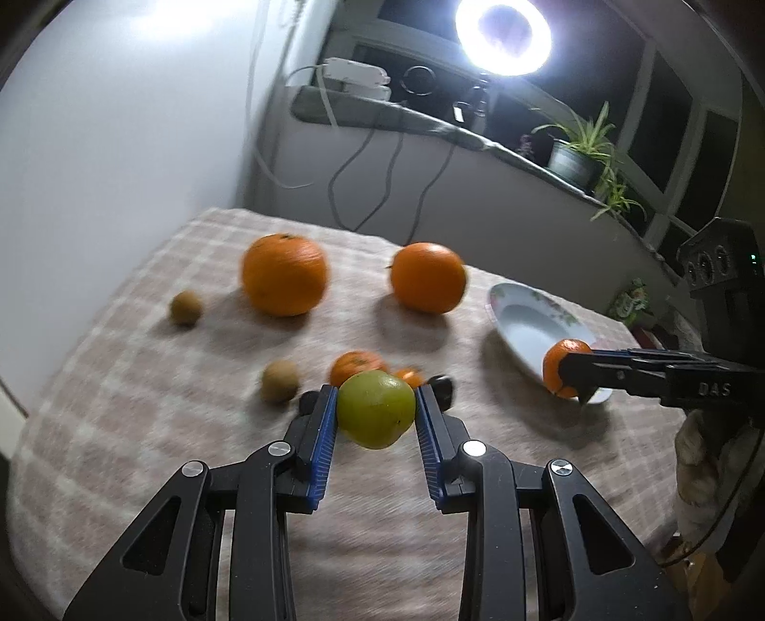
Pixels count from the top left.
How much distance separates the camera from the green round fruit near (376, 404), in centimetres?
I'd say 10.6 centimetres.
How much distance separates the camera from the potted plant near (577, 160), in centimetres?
I'd say 57.6 centimetres.
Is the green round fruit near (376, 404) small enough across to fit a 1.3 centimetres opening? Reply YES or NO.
NO
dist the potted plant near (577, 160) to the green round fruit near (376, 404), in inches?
Roughly 33.6 inches in a straight line.
